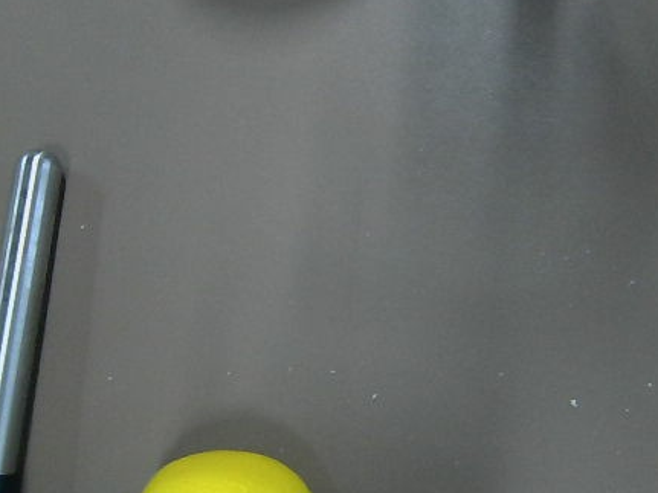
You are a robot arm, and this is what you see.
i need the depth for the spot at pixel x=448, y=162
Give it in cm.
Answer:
Around 37 cm.
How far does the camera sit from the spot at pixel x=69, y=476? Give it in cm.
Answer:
Approximately 38 cm.
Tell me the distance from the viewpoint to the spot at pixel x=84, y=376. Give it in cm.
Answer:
Roughly 39 cm from the viewpoint.
